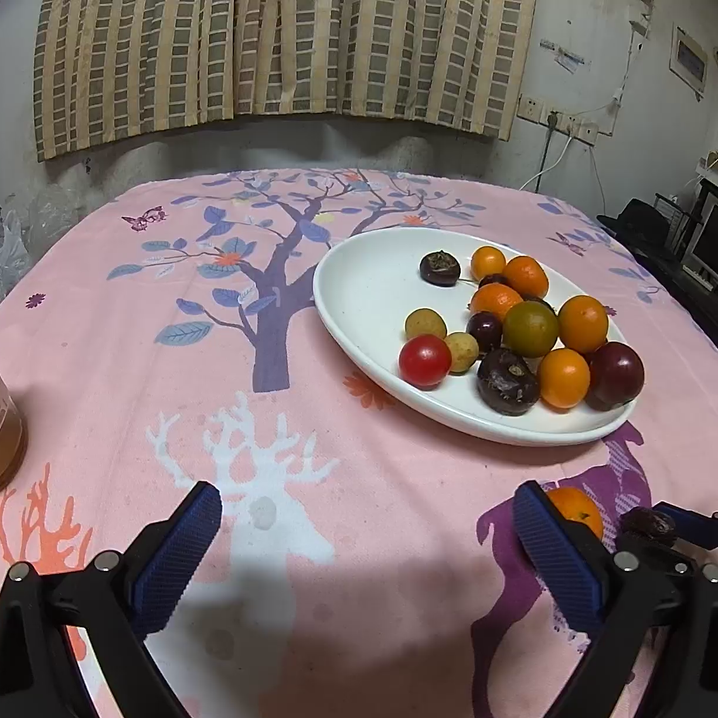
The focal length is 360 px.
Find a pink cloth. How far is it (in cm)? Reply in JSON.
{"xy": [363, 609], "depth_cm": 13.3}
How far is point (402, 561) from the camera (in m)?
0.149
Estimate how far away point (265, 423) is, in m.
0.192
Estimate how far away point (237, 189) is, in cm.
45.8
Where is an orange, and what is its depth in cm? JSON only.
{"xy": [584, 321], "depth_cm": 19.6}
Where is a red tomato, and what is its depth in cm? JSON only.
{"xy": [424, 356], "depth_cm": 20.0}
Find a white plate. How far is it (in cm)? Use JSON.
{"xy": [369, 284], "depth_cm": 28.6}
